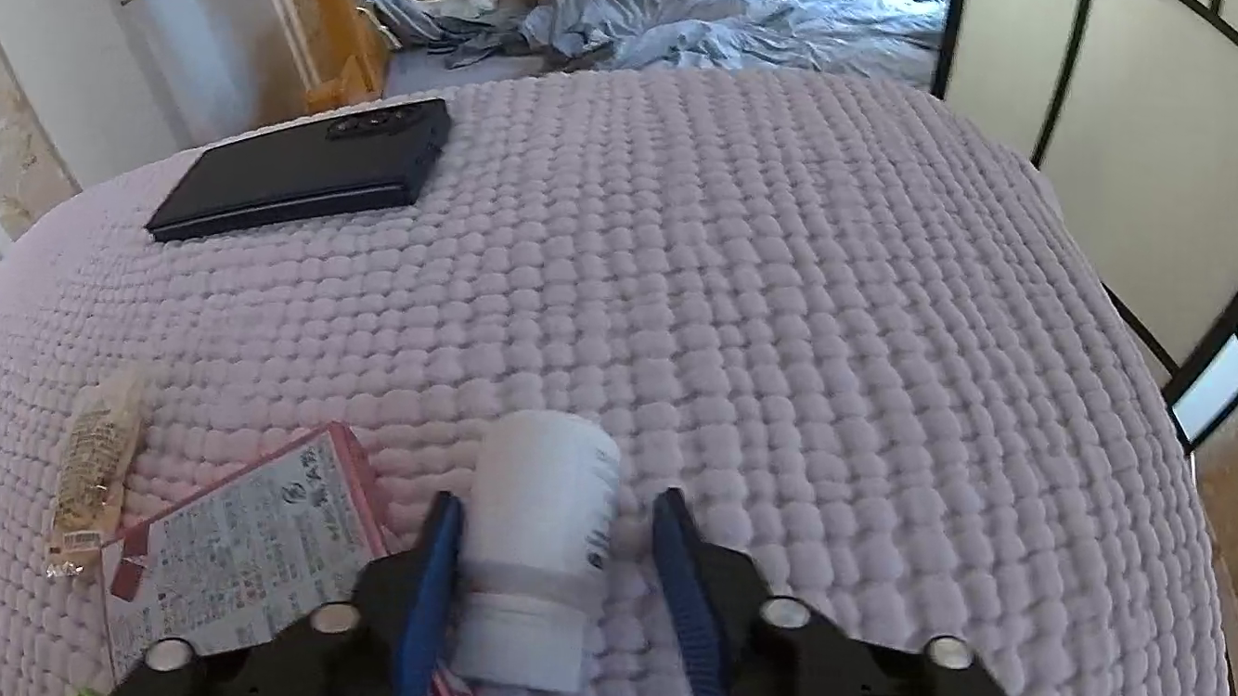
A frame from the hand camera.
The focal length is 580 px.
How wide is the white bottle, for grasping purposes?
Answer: 3 centimeters
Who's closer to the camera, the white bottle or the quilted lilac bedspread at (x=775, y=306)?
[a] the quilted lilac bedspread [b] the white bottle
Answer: b
